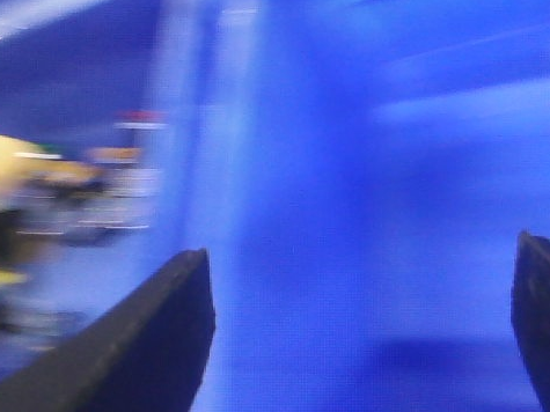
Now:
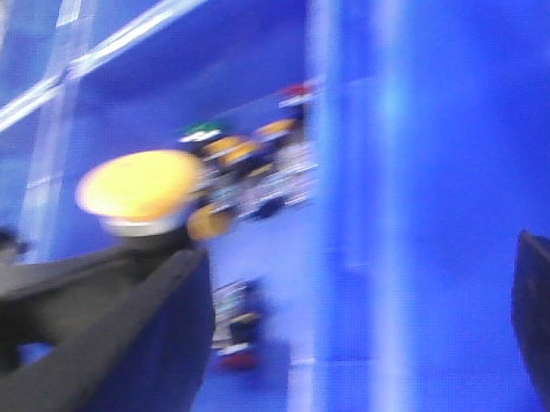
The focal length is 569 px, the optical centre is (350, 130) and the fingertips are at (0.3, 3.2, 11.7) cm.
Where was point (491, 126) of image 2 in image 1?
[322, 162]
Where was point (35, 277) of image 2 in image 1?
out of view
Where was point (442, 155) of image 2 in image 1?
[277, 179]
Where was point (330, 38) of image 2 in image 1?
[185, 66]
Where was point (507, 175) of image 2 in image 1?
[334, 206]
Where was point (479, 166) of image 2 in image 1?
[310, 194]
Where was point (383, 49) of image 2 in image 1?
[233, 80]
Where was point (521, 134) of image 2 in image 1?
[348, 174]
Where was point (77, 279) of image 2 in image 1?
out of view
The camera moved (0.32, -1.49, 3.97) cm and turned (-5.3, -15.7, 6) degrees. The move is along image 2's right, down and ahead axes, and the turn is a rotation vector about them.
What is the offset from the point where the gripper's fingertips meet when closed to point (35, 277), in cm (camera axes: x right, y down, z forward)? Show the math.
Match in image 1: out of view, so can't triangulate
Depth ≈ 23.0 cm
Right of the camera = (x − centre x) × depth ÷ focal length = (35 − 350) × 23.0 ÷ 569 = -12.7 cm
Down from the camera = (y − centre y) × depth ÷ focal length = (277 − 130) × 23.0 ÷ 569 = 5.9 cm
From the fingertips = (right, down, depth) − fingertips = (-12.7, 5.9, 23.0) − (0.3, 3.2, 11.7) = (-13.0, 2.7, 11.3) cm
Would closing now pinch that exact spot? no
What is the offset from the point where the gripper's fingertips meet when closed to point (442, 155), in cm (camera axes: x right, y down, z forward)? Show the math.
Match in image 1: (277, 179)
Lens distortion: small
Corrected for the turn = (277, 179) rotated by (5.3, 15.7, -6) degrees = (436, 125)
Parallax in y = 125 − 155 = -30 px
Pixels from centre = 125 − 130 = -5 px
Depth = (focal length × move down − pixels from centre × move ahead) ÷ parallax = (569 × (-1.49) − (-5) × 3.97) ÷ (-30) = (-847.81 − (-19.85)) ÷ (-30) = -827.96 ÷ (-30) = 27.6 cm
Right of the camera = (x − centre x) × depth ÷ focal length = (442 − 350) × 27.6 ÷ 569 = 4.5 cm
Down from the camera = (y − centre y) × depth ÷ focal length = (155 − 130) × 27.6 ÷ 569 = 1.2 cm
From the fingertips = (right, down, depth) − fingertips = (4.5, 1.2, 27.6) − (0.3, 3.2, 11.7) = (4.2, -2.0, 15.9) cm
Would closing now pinch that exact spot? no
